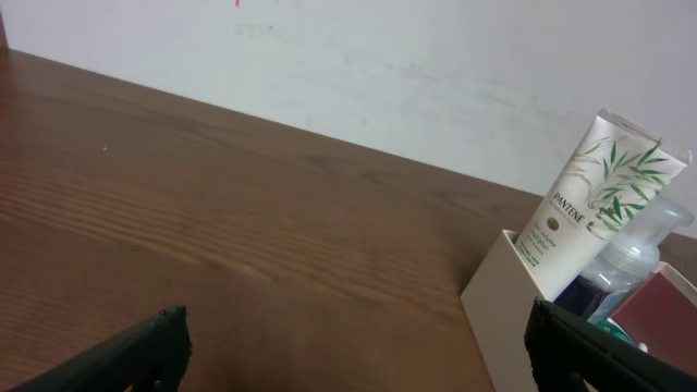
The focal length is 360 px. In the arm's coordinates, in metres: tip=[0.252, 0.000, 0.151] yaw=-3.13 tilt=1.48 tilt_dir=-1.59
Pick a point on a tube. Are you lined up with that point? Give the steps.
Tube: at (623, 167)
Spot straight below the gripper: below the image
Gap right in the image ≈ 0.180 m
Gap up in the image ≈ 0.146 m
Image right, in the arm's axes = (cos(yaw), sin(yaw)) = (cos(-3.13), sin(-3.13)) = (-1.000, -0.012)
Image up, in the arm's axes = (-sin(yaw), cos(yaw)) = (0.012, -1.000)
Move = gap right × image right + gap up × image up = 0.180 × (-1.000, -0.012) + 0.146 × (0.012, -1.000) = (-0.178, -0.148) m
Goal = tip + move = (0.252, 0.000) + (-0.178, -0.148) = (0.074, -0.148) m
Length of the move = √((-0.178)² + (-0.148)²) = 0.231 m
Lined up (within 0.02 m)? 0.231 ≥ 0.02, so no
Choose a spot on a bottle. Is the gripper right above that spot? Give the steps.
Bottle: at (623, 265)
Spot straight below the gripper: below the image
Gap right in the image ≈ 0.238 m
Gap up in the image ≈ 0.145 m
Image right, in the arm's axes = (cos(yaw), sin(yaw)) = (cos(-3.13), sin(-3.13)) = (-1.000, -0.012)
Image up, in the arm's axes = (-sin(yaw), cos(yaw)) = (0.012, -1.000)
Move = gap right × image right + gap up × image up = 0.238 × (-1.000, -0.012) + 0.145 × (0.012, -1.000) = (-0.236, -0.148) m
Goal = tip + move = (0.252, 0.000) + (-0.236, -0.148) = (0.016, -0.148) m
Length of the move = √((-0.236)² + (-0.148)²) = 0.279 m
Lined up (within 0.02 m)? 0.279 ≥ 0.02, so no
